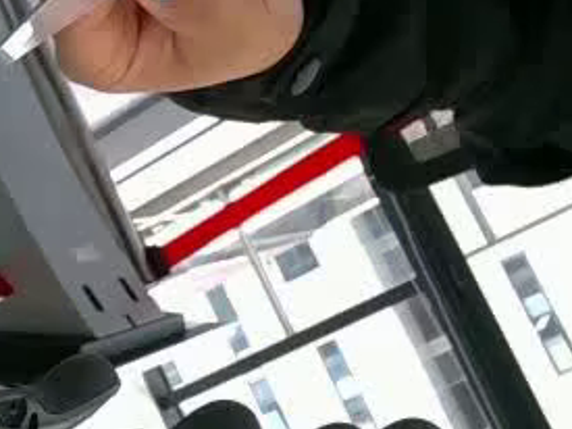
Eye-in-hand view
The spot at pixel (304, 315) sits three hundred eighty-eight centimetres from the camera.
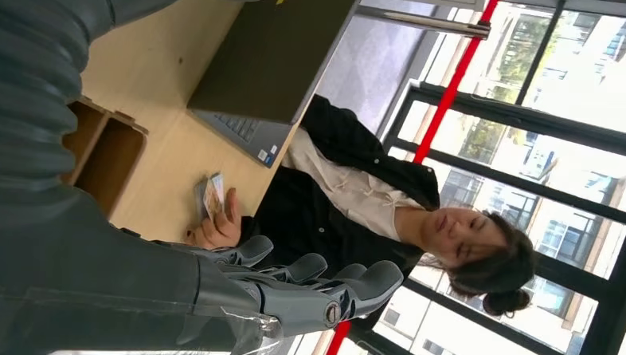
The spot at pixel (144, 226) sits forty-six centimetres from the camera.
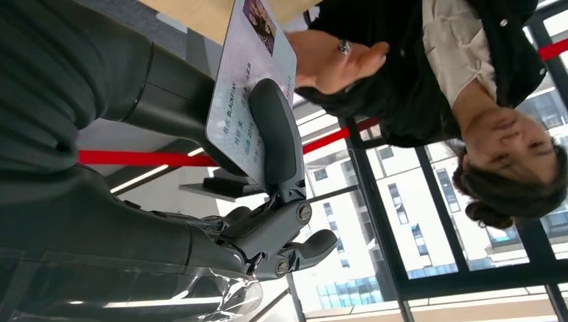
The spot at pixel (182, 208) sits three hundred twenty-nine centimetres from the camera.
